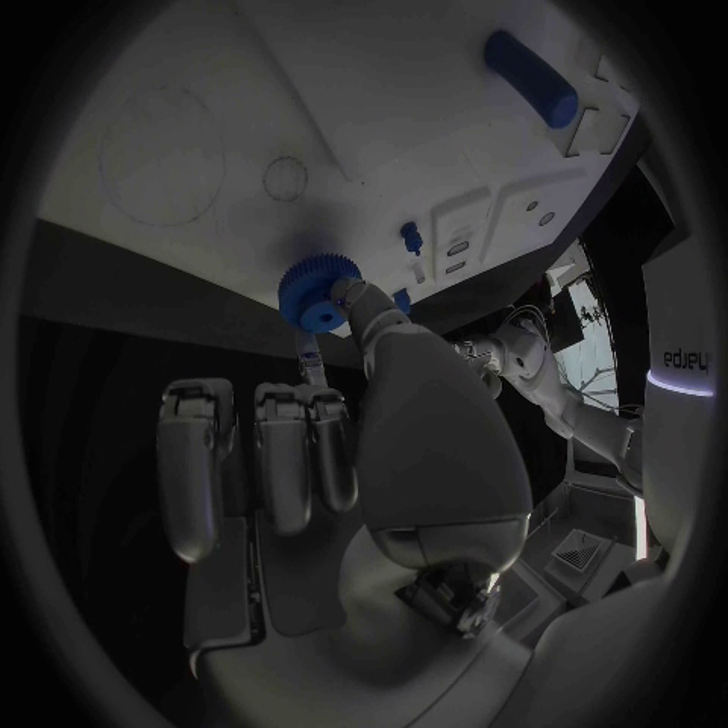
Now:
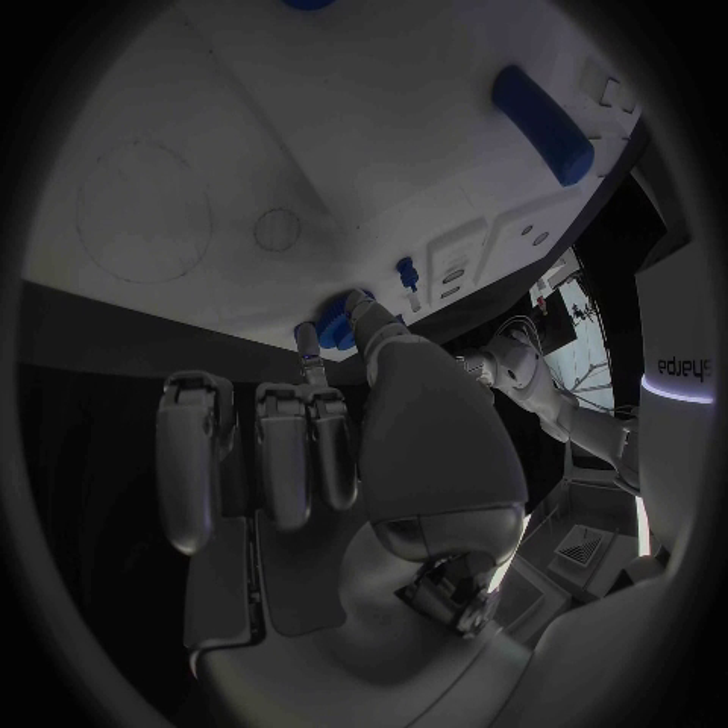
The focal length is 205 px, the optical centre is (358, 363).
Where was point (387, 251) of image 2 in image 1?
[391, 212]
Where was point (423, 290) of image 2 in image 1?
[428, 262]
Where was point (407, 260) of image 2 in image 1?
[411, 224]
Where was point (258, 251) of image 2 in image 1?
[266, 199]
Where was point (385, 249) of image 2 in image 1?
[390, 210]
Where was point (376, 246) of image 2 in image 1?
[381, 206]
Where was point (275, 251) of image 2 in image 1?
[282, 200]
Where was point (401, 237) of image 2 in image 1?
[405, 198]
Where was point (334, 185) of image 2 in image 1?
[339, 133]
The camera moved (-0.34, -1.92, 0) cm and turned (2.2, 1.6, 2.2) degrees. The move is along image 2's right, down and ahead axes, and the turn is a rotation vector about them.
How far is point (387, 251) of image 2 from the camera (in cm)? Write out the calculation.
Same point in image 1: (391, 212)
Lens distortion: too large to triangulate
Depth by eye ~ 13.3 cm
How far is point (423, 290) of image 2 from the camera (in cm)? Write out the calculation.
Same point in image 1: (428, 262)
Lens distortion: too large to triangulate
Depth by eye ~ 21.0 cm
